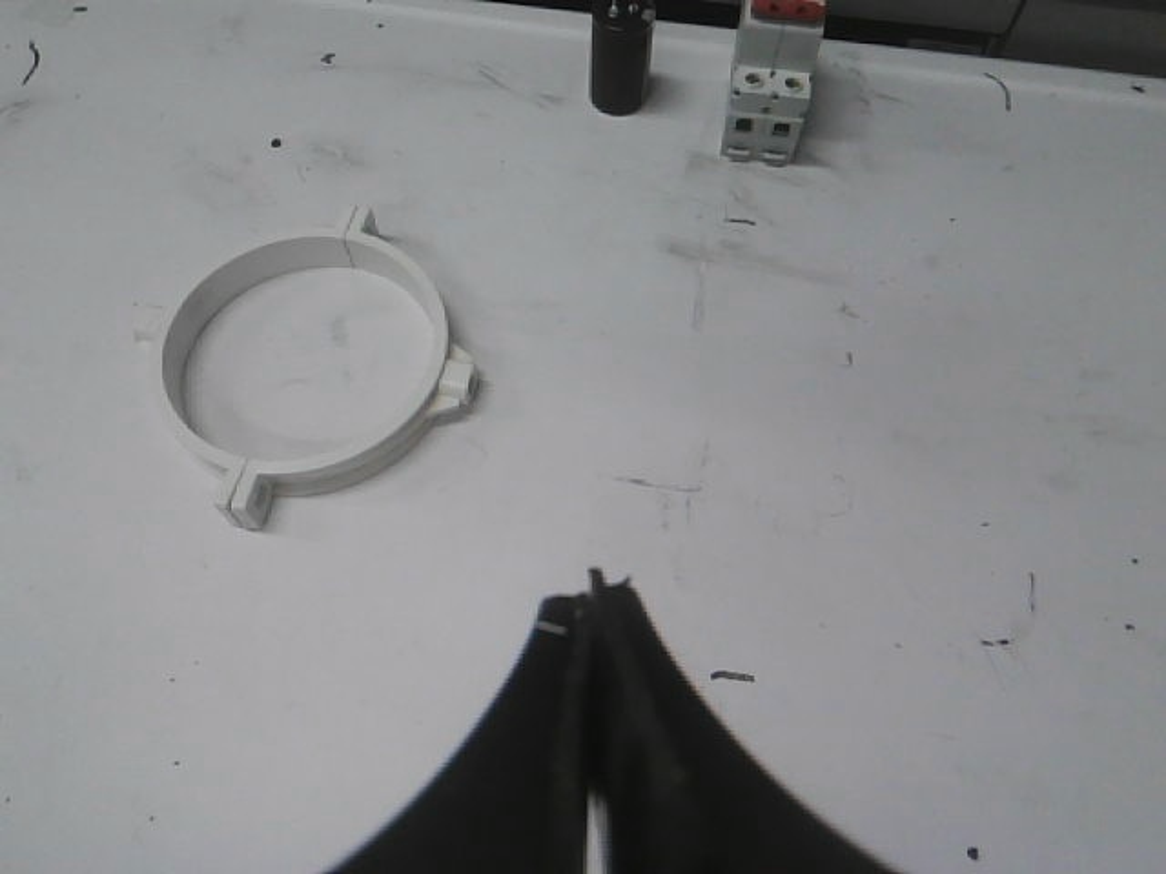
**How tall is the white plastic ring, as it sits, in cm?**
It stands 2 centimetres high.

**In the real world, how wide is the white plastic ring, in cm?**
About 12 centimetres.

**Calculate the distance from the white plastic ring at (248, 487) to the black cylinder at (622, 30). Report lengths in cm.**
Around 27 centimetres, point to point.

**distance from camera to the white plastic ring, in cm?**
Depth: 34 centimetres.

